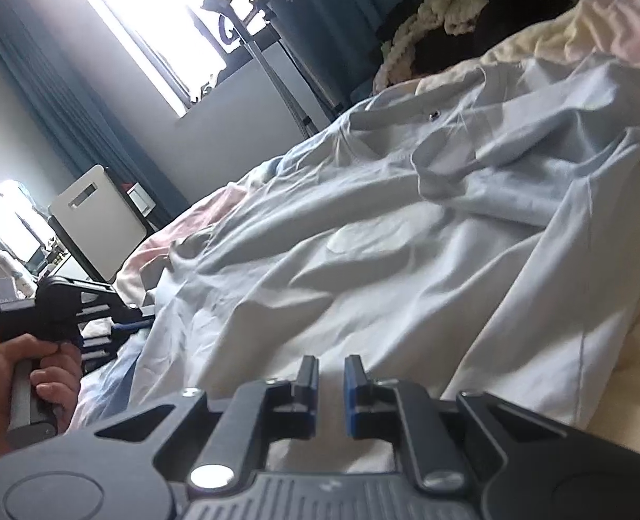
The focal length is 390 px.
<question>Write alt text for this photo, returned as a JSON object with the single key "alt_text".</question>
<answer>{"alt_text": "A wrinkled pale garment spread over a pile of fabric, seen past a dark gripper, with a hand holding another dark tool at the left and blue curtains by a window behind."}</answer>
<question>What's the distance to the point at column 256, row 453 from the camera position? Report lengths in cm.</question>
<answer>6.4 cm</answer>
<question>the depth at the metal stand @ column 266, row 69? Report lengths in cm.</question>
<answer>121.2 cm</answer>
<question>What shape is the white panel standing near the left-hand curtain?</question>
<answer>Rectangular with rounded corners</answer>
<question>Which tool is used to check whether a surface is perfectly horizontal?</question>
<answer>A spirit level</answer>
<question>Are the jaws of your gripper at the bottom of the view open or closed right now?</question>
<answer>Slightly open</answer>
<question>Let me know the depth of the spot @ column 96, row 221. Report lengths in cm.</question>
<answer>121.2 cm</answer>
